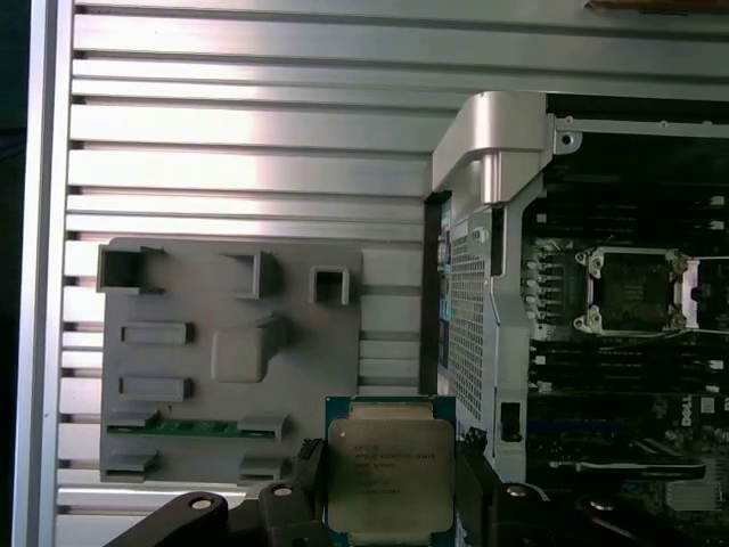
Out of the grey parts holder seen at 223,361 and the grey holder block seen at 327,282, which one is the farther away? In terms of distance to the camera, between the grey parts holder seen at 223,361 and the grey holder block seen at 327,282 the larger belongs to the grey holder block.
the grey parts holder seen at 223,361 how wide Edge to edge, the grey parts holder seen at 223,361 spans 22 centimeters.
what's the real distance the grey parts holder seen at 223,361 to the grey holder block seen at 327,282 Between the grey parts holder seen at 223,361 and the grey holder block seen at 327,282, the distance is 14 centimeters.
